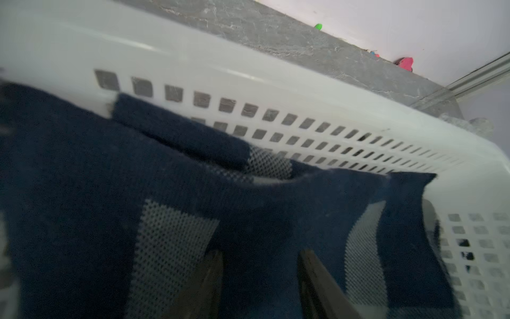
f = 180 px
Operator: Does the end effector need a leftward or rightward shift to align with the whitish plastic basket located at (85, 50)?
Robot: left
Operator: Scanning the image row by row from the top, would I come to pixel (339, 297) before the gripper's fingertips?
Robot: no
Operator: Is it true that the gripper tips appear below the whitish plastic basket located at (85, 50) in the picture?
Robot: yes
